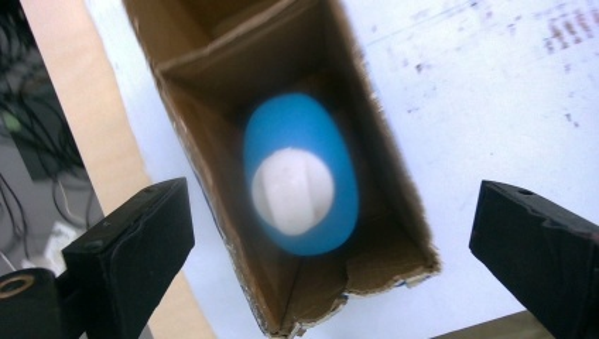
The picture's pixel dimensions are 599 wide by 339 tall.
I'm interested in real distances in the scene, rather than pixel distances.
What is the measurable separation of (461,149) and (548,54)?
0.379ft

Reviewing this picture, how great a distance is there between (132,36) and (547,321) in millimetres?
404

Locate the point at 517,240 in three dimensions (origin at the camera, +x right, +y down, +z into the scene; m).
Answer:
(0.055, 0.018, 0.077)

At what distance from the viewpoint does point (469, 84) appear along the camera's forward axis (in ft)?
0.96

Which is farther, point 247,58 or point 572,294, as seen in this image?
point 247,58

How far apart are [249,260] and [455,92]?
25.2 centimetres

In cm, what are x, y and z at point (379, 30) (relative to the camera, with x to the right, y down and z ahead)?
(7.8, -13.7, 30.0)

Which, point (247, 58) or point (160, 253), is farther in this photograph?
point (247, 58)

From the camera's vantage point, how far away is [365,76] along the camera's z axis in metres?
0.14

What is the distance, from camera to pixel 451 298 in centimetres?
30.4

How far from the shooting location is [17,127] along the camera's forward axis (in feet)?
3.48

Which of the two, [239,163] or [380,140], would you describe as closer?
[380,140]

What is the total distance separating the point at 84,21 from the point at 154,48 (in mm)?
281

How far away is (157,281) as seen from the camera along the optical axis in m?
0.08

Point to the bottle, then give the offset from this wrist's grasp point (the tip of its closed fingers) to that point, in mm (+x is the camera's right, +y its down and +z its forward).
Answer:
(301, 174), offset (-9, -6, 11)

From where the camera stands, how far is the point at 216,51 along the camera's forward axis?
0.529 ft

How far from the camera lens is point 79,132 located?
14.45 inches

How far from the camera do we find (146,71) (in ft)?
1.10
